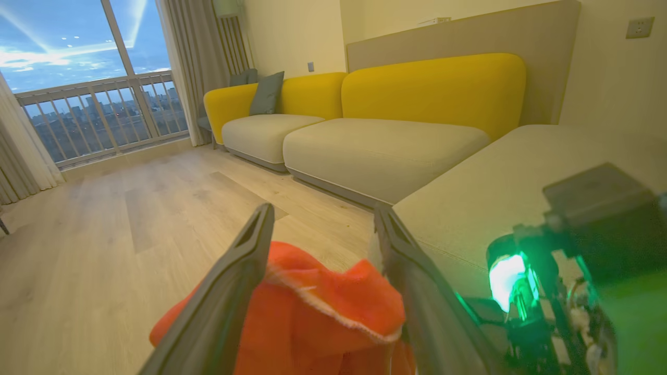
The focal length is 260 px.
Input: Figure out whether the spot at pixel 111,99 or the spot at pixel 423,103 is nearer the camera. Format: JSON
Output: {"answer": "spot at pixel 423,103"}
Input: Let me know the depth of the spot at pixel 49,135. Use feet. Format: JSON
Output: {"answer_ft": 8.8}
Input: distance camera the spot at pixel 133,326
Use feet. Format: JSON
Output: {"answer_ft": 2.8}
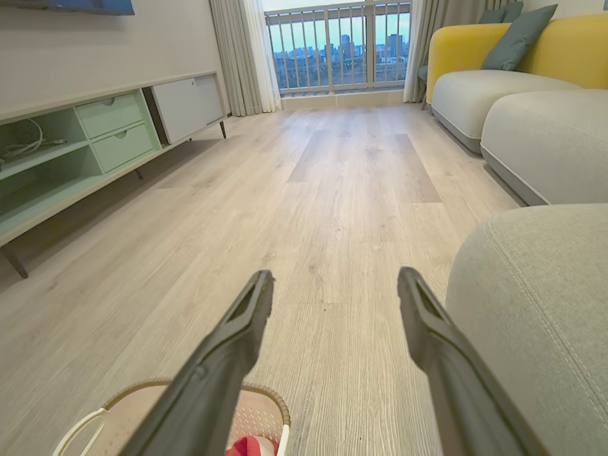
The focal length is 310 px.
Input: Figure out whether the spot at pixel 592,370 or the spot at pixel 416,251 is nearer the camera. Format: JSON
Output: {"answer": "spot at pixel 592,370"}
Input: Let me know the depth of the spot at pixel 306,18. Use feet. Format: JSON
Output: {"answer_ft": 11.7}
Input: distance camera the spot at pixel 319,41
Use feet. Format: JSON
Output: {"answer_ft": 12.0}
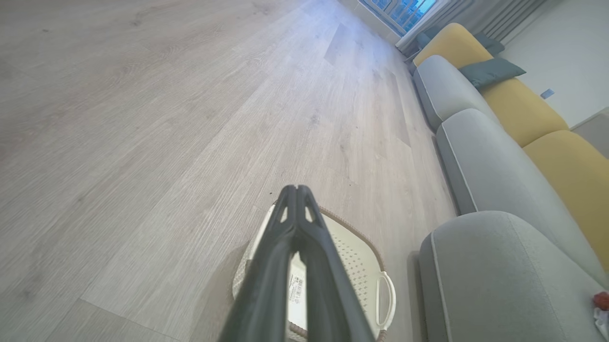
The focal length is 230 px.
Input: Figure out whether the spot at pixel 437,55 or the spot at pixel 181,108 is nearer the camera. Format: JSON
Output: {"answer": "spot at pixel 181,108"}
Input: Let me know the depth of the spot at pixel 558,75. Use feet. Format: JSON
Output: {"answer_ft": 7.0}
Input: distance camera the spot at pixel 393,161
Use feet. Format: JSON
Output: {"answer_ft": 4.0}
